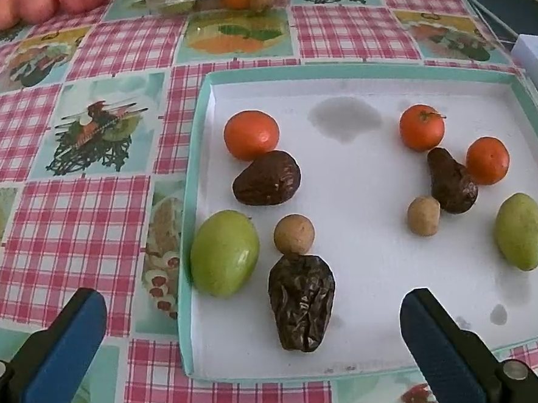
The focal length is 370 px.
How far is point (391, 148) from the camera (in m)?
0.27
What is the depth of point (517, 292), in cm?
20.3
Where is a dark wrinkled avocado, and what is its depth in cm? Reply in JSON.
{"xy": [453, 188], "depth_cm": 21.9}
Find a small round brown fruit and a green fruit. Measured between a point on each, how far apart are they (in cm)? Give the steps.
Small round brown fruit: pixel (294, 232), depth ≈ 22.0 cm
Green fruit: pixel (223, 254), depth ≈ 20.2 cm
Difference in the image plane ≈ 4.2 cm
Depth difference = 22.0 - 20.2 = 1.8 cm
Distance = sqrt(difference in the image plane^2 + depth difference^2) = sqrt(4.2^2 + 1.8^2) = 4.6 cm
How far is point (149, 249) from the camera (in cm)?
24.7
